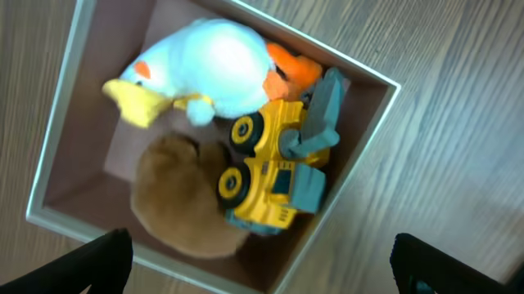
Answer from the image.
After going 100 mm forward, am I still short of the container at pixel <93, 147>? (yes/no)
Yes

Please report the distance between the lens and the toy at pixel <270, 186>.
187 mm

Is the toy at pixel <270, 186> within 20 mm of the gripper's line of approach? (yes/no)
No

